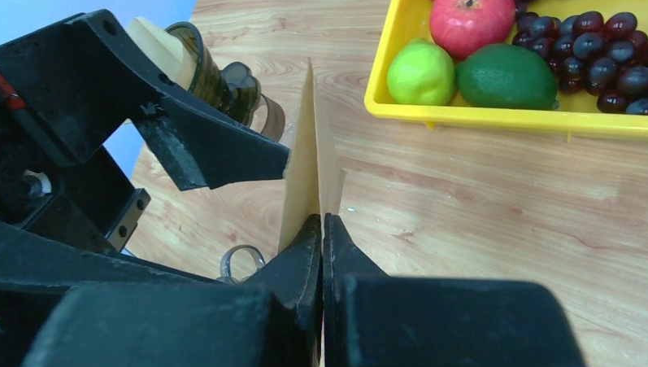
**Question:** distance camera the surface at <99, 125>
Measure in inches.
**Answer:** I'd say 6.3 inches.

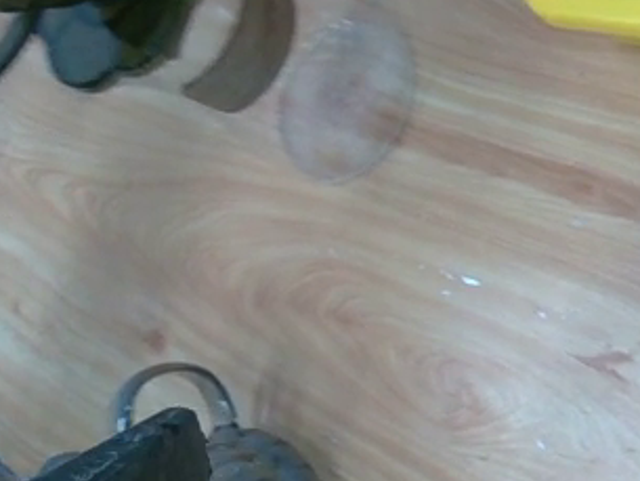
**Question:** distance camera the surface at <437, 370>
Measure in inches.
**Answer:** I'd say 15.5 inches.

